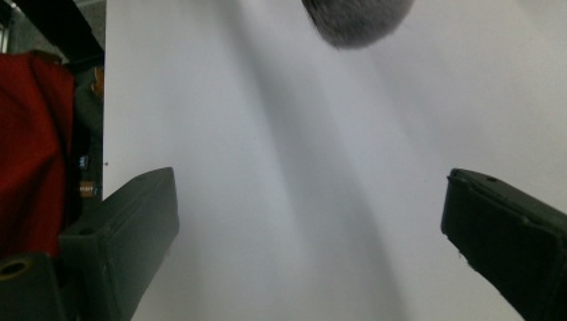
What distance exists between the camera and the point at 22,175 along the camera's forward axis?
0.197 m

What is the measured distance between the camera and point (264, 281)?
0.479 feet

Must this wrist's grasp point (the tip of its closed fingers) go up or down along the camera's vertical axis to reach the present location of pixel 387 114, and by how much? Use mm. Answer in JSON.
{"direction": "up", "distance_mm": 33}

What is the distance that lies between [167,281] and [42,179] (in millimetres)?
138

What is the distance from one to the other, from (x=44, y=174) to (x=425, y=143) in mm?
258

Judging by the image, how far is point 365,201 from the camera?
0.155 m

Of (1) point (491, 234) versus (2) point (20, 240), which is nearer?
(1) point (491, 234)

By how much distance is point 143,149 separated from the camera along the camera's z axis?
6.87 inches

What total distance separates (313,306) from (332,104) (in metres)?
0.111

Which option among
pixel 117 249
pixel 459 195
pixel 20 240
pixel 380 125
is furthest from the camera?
pixel 20 240

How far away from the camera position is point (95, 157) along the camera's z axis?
256mm

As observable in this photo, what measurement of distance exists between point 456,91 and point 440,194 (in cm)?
6.4

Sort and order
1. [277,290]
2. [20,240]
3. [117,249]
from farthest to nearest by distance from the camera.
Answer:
[20,240], [277,290], [117,249]

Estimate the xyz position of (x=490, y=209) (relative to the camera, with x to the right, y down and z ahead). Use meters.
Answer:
(0.053, 0.013, 0.074)

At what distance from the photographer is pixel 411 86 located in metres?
0.174

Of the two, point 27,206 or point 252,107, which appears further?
point 27,206

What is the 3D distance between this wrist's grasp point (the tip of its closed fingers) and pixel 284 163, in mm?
54

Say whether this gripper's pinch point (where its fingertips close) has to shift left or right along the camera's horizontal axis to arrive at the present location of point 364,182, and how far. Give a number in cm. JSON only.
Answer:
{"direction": "right", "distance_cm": 3.5}

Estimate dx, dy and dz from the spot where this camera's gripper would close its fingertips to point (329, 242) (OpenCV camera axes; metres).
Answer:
(0.015, 0.036, 0.037)

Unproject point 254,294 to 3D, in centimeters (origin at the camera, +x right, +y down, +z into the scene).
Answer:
(-1.4, 6.7, 14.4)

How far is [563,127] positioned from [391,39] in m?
0.107

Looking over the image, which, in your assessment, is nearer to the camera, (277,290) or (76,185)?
(277,290)

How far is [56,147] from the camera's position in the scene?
0.220 m

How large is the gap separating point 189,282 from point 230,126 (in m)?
0.089

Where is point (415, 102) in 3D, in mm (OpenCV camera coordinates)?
(78, -34, 170)

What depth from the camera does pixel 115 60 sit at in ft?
0.651

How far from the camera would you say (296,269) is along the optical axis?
147 millimetres
